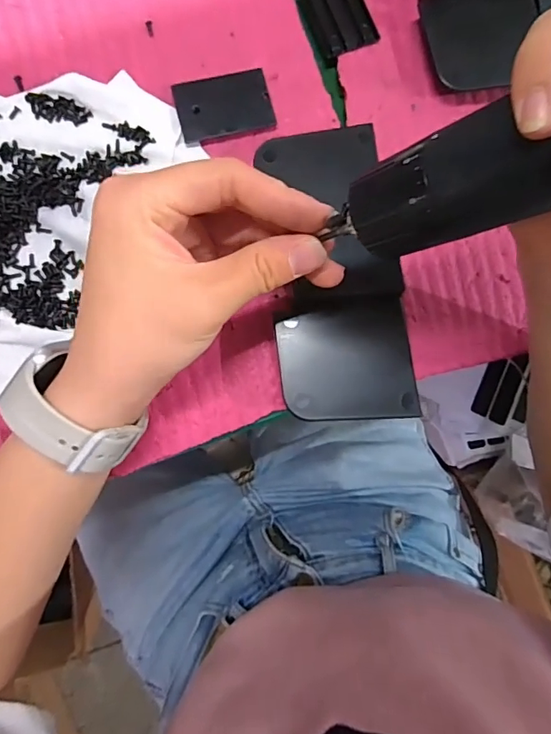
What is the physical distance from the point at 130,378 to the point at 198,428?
9.2cm

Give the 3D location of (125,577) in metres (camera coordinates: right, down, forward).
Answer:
(-0.149, 0.207, 0.502)

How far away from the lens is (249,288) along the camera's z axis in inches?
7.55

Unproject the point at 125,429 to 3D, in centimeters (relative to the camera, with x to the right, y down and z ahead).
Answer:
(-6.6, 2.7, 21.6)

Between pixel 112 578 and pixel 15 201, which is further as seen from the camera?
pixel 112 578

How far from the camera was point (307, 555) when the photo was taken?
411 millimetres

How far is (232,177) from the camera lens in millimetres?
175

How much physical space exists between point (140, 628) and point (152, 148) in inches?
17.15

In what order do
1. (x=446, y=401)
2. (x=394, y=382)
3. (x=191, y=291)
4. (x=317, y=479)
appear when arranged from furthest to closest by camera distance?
1. (x=446, y=401)
2. (x=317, y=479)
3. (x=394, y=382)
4. (x=191, y=291)

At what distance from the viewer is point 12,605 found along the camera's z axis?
9.66 inches

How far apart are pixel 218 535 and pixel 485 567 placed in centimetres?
24.3

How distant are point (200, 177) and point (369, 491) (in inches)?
14.96

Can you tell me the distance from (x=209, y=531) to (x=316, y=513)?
0.102m

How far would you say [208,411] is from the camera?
0.913 feet

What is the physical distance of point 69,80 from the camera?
0.267 meters

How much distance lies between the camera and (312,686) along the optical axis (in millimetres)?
273

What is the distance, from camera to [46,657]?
733 millimetres

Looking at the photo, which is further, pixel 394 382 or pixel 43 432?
pixel 394 382

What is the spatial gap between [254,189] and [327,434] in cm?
35.3

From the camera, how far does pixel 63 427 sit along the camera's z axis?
20.2 cm

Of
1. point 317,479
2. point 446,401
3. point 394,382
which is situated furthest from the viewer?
point 446,401

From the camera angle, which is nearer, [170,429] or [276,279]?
[276,279]

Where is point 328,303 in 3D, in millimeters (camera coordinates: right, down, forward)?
(28, -34, 256)
